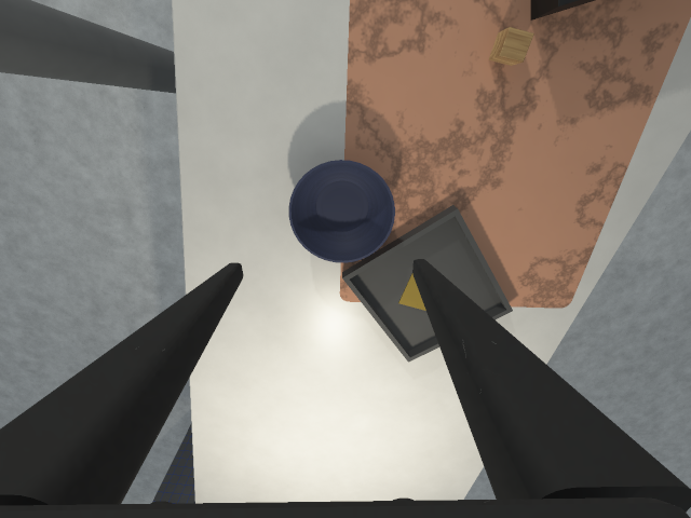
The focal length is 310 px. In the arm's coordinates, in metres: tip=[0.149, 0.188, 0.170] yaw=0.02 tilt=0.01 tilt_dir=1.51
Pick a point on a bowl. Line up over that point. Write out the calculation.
Bowl: at (341, 210)
Where the gripper would land: (338, 172)
Offset right in the picture ≈ 0.002 m
Offset up in the picture ≈ -0.053 m
Picture right, in the arm's axes = (cos(yaw), sin(yaw)) = (cos(0.02), sin(0.02)) = (1.000, 0.020)
Picture up, in the arm's axes = (-sin(yaw), cos(yaw)) = (-0.020, 1.000)
Move = offset right × picture right + offset up × picture up = 0.002 × (1.000, 0.020) + (-0.053) × (-0.020, 1.000) = (0.003, -0.053) m
Goal = tip + move = (0.149, 0.188) + (0.003, -0.053) = (0.152, 0.135) m
Distance to move = √(0.003² + (-0.053)²) = 0.053 m
Already lined up (within 0.02 m)? 0.053 ≥ 0.02, so no
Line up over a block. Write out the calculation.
Block: at (511, 46)
Where the gripper would land: (338, 172)
Offset right in the picture ≈ 0.183 m
Offset up in the picture ≈ 0.123 m
Picture right, in the arm's axes = (cos(yaw), sin(yaw)) = (cos(0.02), sin(0.02)) = (1.000, 0.020)
Picture up, in the arm's axes = (-sin(yaw), cos(yaw)) = (-0.020, 1.000)
Move = offset right × picture right + offset up × picture up = 0.183 × (1.000, 0.020) + 0.123 × (-0.020, 1.000) = (0.181, 0.127) m
Goal = tip + move = (0.149, 0.188) + (0.181, 0.127) = (0.330, 0.315) m
Distance to move = √(0.181² + 0.127²) = 0.221 m
Already lined up (within 0.02 m)? 0.221 ≥ 0.02, so no
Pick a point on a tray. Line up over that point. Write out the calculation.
Tray: at (394, 274)
Where the gripper would land: (338, 172)
Offset right in the picture ≈ 0.078 m
Offset up in the picture ≈ -0.153 m
Picture right, in the arm's axes = (cos(yaw), sin(yaw)) = (cos(0.02), sin(0.02)) = (1.000, 0.020)
Picture up, in the arm's axes = (-sin(yaw), cos(yaw)) = (-0.020, 1.000)
Move = offset right × picture right + offset up × picture up = 0.078 × (1.000, 0.020) + (-0.153) × (-0.020, 1.000) = (0.081, -0.151) m
Goal = tip + move = (0.149, 0.188) + (0.081, -0.151) = (0.230, 0.037) m
Distance to move = √(0.081² + (-0.151)²) = 0.171 m
Already lined up (within 0.02 m)? 0.171 ≥ 0.02, so no
